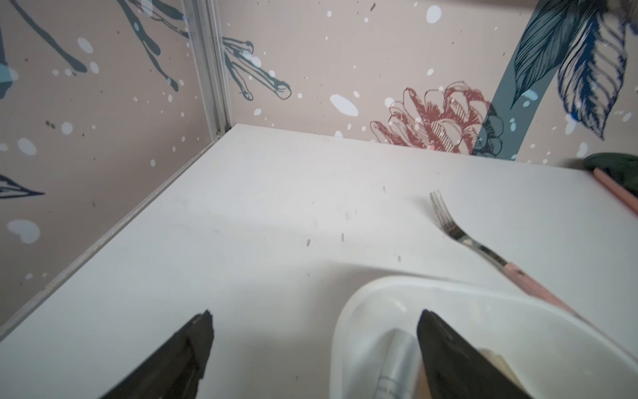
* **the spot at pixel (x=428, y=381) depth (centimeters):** 8.7
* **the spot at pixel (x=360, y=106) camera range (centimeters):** 46.2
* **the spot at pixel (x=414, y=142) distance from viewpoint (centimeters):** 48.2
